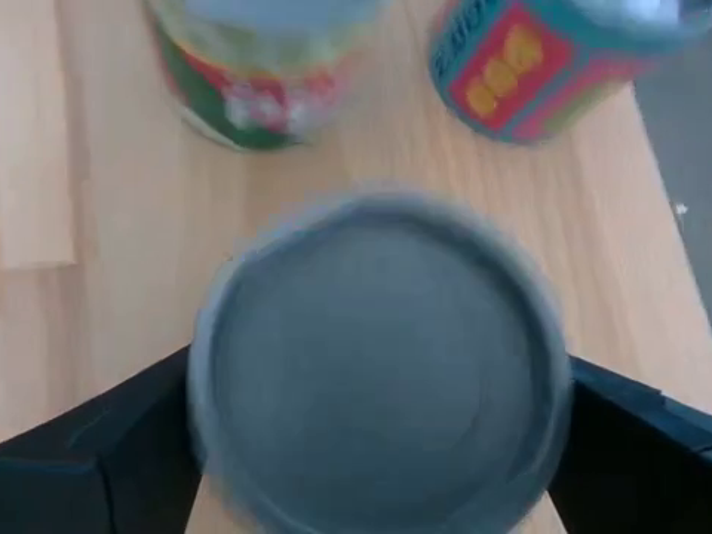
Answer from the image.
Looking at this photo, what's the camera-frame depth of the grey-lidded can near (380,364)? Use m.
0.087 m
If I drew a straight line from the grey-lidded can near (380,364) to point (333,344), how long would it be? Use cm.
0.9 cm
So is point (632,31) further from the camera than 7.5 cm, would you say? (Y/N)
Y
